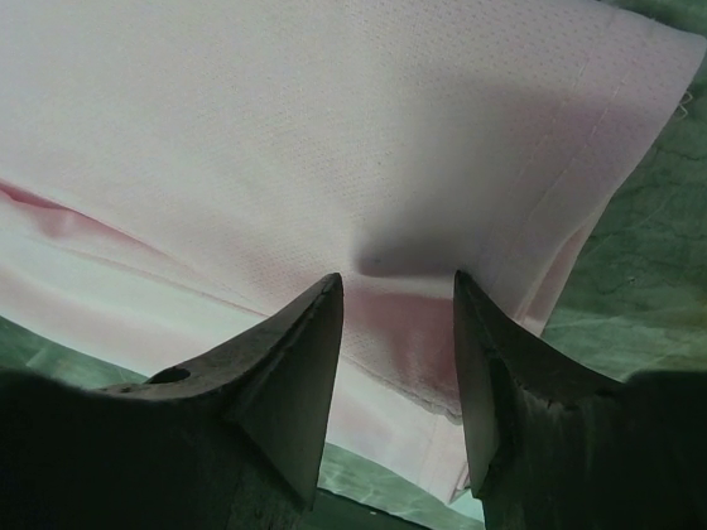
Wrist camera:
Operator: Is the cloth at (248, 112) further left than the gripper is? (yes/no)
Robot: Yes.
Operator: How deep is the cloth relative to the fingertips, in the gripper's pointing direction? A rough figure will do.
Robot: About 3cm along the axis.
